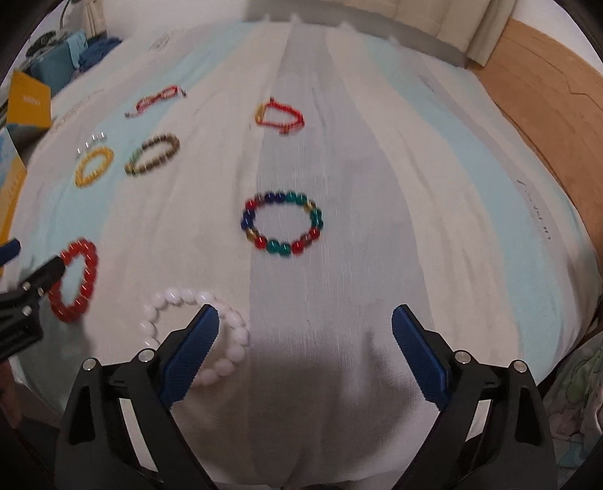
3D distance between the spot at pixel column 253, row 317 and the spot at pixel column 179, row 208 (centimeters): 11
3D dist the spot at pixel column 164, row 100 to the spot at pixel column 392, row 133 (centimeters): 36
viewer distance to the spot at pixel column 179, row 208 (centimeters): 18
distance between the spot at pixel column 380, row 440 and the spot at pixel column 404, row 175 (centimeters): 26
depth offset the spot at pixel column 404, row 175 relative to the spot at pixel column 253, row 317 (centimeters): 10
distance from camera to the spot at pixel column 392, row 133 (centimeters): 29
